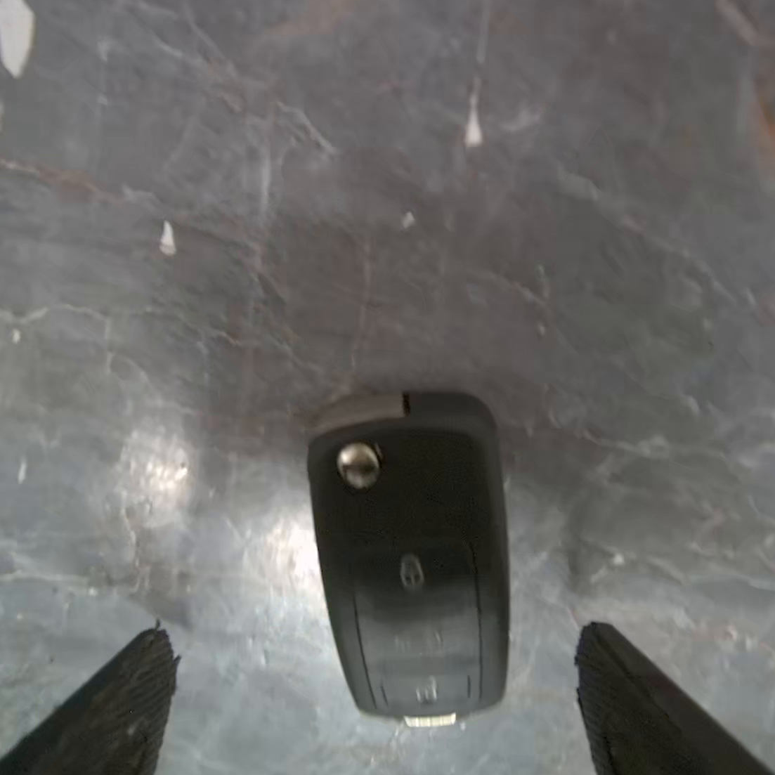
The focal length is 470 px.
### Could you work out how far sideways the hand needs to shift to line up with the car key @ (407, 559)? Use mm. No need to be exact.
5 millimetres right

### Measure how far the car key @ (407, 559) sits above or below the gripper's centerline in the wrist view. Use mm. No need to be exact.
29 millimetres up

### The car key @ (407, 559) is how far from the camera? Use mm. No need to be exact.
About 79 millimetres

